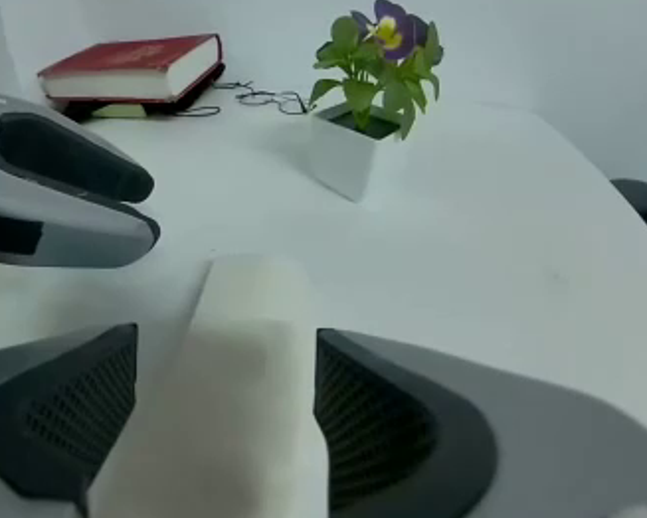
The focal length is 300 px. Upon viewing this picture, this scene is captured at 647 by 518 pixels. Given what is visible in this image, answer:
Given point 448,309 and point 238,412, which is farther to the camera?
point 448,309

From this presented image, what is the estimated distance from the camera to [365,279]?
209mm

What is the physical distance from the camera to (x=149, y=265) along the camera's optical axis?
0.189 m

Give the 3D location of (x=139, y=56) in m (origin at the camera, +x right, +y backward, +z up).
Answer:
(-0.239, -0.292, 0.276)

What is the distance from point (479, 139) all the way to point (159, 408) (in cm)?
43.1

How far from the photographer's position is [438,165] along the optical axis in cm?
31.7

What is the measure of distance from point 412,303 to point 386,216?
82 millimetres

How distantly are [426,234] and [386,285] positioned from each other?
2.54 inches

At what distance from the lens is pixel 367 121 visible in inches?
9.13

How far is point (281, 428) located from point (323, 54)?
244mm

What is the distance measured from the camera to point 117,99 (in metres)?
0.298

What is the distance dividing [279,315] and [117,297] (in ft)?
0.349

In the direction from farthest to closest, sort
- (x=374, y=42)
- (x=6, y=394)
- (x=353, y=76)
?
(x=353, y=76) → (x=374, y=42) → (x=6, y=394)

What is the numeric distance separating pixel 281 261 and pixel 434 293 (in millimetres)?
103

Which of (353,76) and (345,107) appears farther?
(345,107)

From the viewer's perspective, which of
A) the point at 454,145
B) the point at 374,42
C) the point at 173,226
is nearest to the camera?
the point at 374,42

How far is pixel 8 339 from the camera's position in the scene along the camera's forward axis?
12.3 cm

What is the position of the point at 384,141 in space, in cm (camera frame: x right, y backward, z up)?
(4.7, -20.9, 8.1)

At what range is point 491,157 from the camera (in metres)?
0.339

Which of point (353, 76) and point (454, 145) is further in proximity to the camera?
point (454, 145)

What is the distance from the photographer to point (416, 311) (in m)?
0.197

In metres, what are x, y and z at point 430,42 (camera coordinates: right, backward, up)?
(0.088, -0.188, 0.149)

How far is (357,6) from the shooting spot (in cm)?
35.7
